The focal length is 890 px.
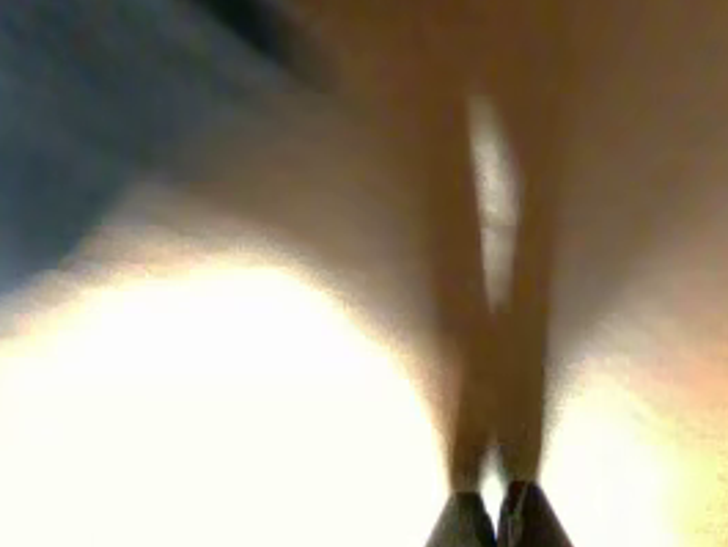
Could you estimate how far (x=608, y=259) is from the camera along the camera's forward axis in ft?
0.24

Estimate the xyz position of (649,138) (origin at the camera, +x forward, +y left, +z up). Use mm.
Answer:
(66, -22, 10)

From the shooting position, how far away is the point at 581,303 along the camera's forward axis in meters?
0.08

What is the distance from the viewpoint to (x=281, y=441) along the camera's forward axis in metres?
0.09

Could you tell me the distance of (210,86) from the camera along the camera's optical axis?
2.63 inches

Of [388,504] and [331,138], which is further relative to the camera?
[388,504]

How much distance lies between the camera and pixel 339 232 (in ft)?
0.24

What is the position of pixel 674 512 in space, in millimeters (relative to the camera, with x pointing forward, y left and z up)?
(99, -35, -27)

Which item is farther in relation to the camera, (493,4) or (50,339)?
(50,339)

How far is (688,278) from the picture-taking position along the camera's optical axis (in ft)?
0.25

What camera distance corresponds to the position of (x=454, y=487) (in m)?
0.10

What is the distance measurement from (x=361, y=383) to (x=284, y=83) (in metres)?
0.03

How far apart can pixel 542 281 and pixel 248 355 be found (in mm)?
28

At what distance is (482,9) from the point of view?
0.06 metres

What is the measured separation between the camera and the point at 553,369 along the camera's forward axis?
84 mm

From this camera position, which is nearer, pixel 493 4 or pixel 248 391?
pixel 493 4

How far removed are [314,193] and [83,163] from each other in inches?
0.71

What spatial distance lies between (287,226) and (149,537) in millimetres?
50

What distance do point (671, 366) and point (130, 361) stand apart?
2.01 inches

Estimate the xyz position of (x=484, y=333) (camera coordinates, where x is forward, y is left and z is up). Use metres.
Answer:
(0.081, -0.011, -0.005)

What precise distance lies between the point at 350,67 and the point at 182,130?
14 mm
